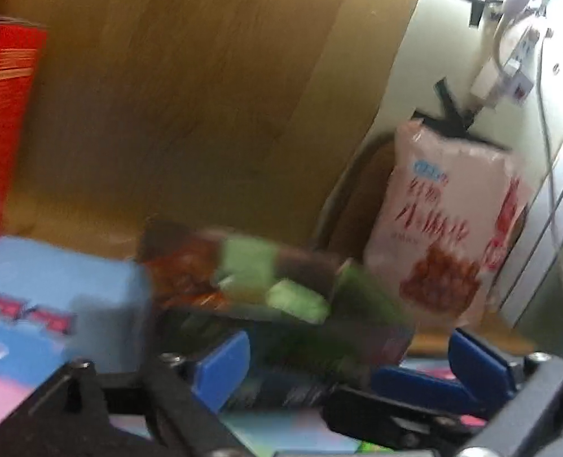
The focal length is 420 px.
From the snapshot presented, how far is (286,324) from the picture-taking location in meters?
0.242

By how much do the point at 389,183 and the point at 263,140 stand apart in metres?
0.155

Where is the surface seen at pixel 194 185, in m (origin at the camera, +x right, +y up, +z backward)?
(-0.091, 0.044, -0.430)

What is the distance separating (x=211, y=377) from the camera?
101 mm

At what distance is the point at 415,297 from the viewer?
1.520 ft

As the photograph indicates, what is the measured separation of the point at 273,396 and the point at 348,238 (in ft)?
0.907

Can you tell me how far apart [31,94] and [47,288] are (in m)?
0.178

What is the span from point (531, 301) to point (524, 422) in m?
0.672

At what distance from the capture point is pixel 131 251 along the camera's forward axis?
41.0cm

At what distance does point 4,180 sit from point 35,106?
7.4cm

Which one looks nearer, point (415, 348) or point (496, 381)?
point (496, 381)

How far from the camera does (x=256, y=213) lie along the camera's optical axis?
470 millimetres

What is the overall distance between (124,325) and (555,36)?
67.7 cm

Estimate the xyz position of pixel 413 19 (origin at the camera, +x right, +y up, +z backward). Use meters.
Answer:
(0.143, 0.244, -0.425)

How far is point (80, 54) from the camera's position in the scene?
332mm

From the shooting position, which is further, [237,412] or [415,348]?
[415,348]

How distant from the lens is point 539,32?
16.44 inches

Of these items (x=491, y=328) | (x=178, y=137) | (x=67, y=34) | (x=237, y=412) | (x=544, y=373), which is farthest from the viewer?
(x=491, y=328)

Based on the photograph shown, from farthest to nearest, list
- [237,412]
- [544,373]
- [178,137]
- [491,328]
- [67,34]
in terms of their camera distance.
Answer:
[491,328], [178,137], [67,34], [237,412], [544,373]

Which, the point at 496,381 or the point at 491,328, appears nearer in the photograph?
the point at 496,381

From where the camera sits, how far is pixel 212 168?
0.426 m

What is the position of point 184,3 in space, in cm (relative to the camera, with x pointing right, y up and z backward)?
(-9.6, 20.3, -33.8)

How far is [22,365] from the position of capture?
21.9 centimetres
